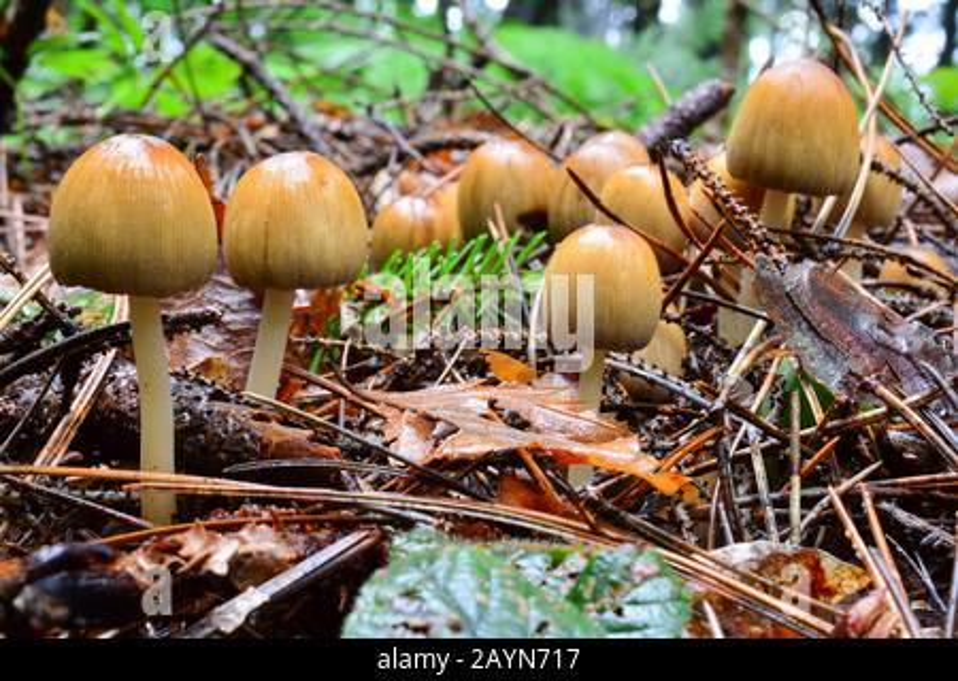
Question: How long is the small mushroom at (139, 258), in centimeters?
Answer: I make the small mushroom at (139, 258) about 6.0 centimeters.

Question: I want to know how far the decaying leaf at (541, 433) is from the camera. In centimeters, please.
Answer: 25.7 centimeters, roughly.

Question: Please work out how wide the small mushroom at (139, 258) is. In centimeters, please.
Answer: 2.5 centimeters, roughly.

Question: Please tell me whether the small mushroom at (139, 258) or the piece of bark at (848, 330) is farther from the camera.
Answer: The piece of bark is further away.

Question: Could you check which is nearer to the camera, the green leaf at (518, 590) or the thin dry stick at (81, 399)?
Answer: The green leaf is nearer the lens.

